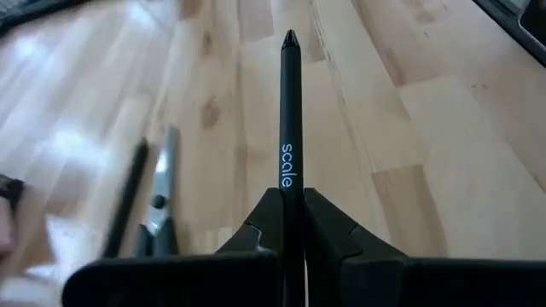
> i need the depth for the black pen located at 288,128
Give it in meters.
0.102 m.
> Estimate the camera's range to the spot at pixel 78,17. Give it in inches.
20.4 in.
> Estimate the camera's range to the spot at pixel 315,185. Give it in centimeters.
18.6 cm.
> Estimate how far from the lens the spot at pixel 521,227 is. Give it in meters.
0.141 m.
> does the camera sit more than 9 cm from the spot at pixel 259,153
Yes.
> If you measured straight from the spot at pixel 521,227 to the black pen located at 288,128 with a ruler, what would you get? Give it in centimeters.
13.7 cm.
